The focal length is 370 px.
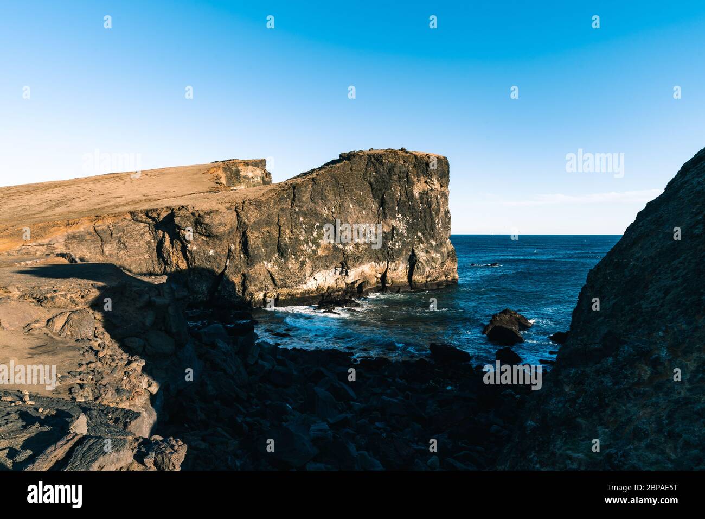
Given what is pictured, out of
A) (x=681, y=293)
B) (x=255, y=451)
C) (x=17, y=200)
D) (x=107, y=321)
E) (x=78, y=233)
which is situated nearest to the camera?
(x=681, y=293)

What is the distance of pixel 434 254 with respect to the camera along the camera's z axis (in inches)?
2074

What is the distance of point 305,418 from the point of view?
12.9 meters

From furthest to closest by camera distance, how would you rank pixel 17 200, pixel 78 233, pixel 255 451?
pixel 17 200 > pixel 78 233 > pixel 255 451

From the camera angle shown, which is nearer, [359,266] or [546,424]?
[546,424]

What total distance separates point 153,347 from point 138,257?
2952 cm

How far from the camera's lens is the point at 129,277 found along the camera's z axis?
599 inches

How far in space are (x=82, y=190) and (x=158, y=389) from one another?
48.6 metres

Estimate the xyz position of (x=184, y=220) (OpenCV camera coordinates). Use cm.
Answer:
(-1698, -391, 3750)

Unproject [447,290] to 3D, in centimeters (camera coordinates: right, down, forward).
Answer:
(1274, 413, 5009)

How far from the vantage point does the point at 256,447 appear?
1024 cm

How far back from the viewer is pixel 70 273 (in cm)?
1472

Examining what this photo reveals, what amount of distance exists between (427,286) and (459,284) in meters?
6.65

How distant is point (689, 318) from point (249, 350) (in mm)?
16269

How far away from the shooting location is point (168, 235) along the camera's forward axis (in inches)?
1495

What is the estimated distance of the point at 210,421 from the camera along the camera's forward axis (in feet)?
37.8

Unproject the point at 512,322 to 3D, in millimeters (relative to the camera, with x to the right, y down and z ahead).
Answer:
(13143, 5155, 30609)

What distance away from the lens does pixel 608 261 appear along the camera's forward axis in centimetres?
901

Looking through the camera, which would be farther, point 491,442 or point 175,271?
point 175,271

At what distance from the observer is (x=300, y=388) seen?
1667 centimetres

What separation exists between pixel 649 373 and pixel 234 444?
32.4ft

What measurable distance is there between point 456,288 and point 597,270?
4302cm

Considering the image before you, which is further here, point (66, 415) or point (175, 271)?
point (175, 271)
